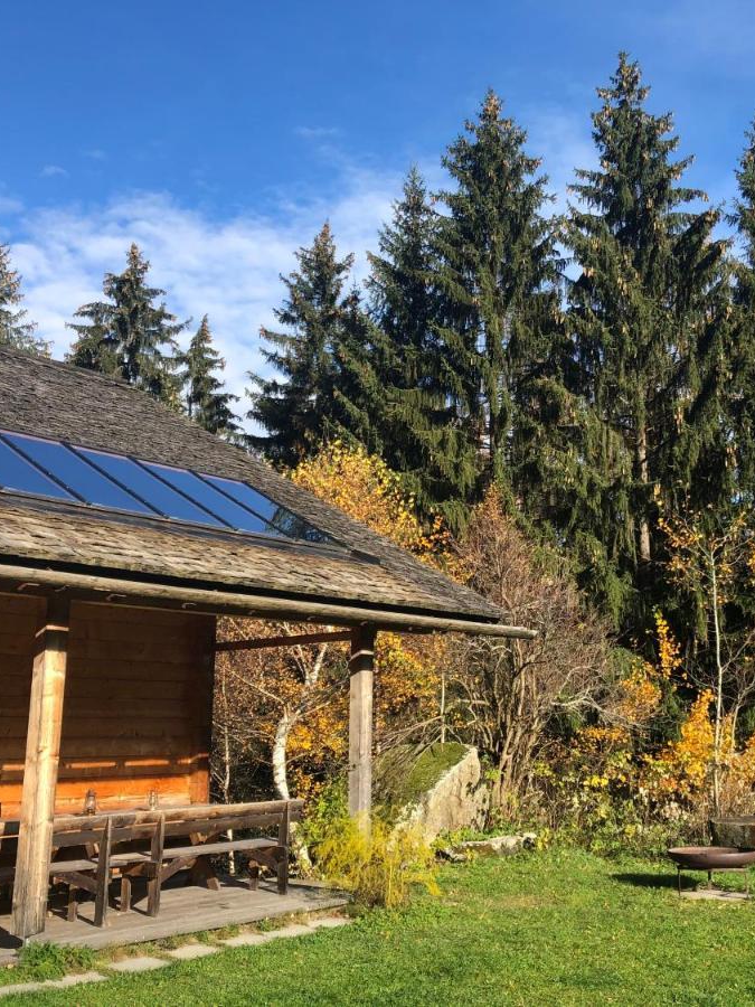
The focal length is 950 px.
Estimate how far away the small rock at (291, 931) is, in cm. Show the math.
Edge pixels: (267, 936), (314, 928)
True span: about 39.7 cm
Span in pixels = sqrt((314 - 267)^2 + (936 - 928)^2) = 48 px
Depth = focal length * true span / span in pixels = 950 * 39.7 / 48 = 785.7 cm
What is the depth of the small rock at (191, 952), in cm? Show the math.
Edge pixels: (169, 955), (219, 948)
True span: about 37.9 cm
Span in pixels = sqrt((219 - 169)^2 + (955 - 948)^2) = 50 px
Depth = focal length * true span / span in pixels = 950 * 37.9 / 50 = 720.1 cm
